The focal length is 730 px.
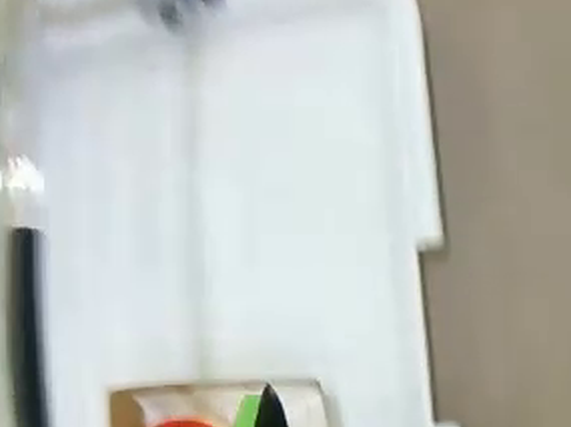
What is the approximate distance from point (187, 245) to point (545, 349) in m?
0.230

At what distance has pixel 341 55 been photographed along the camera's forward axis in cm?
44.4

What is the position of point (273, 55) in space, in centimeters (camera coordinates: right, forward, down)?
(-0.9, 45.9, -10.1)

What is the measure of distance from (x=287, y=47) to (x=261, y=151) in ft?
0.225

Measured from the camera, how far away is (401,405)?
399mm

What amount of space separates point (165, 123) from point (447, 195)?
0.195m

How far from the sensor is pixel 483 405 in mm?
391

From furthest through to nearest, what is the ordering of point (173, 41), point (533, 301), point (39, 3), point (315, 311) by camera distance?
point (39, 3)
point (173, 41)
point (315, 311)
point (533, 301)

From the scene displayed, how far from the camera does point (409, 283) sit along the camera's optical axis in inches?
15.87

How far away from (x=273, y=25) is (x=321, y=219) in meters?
0.131

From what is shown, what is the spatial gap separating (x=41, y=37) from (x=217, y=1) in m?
0.151

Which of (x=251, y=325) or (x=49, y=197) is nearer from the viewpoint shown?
(x=251, y=325)

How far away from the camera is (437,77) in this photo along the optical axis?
43.1 cm

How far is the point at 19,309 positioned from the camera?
0.881 feet

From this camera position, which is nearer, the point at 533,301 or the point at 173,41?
the point at 533,301

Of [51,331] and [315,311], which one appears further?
[51,331]

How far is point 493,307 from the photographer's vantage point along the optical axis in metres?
0.399

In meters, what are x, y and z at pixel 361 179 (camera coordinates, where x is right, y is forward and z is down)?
(0.045, 0.430, -0.020)

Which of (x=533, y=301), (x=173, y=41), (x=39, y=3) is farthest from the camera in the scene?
(x=39, y=3)

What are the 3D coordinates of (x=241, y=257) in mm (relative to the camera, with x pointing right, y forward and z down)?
(-28, 450, 27)

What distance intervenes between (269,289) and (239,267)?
2.4 centimetres

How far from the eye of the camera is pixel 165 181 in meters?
0.478

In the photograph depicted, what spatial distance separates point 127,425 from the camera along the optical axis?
43.7 centimetres
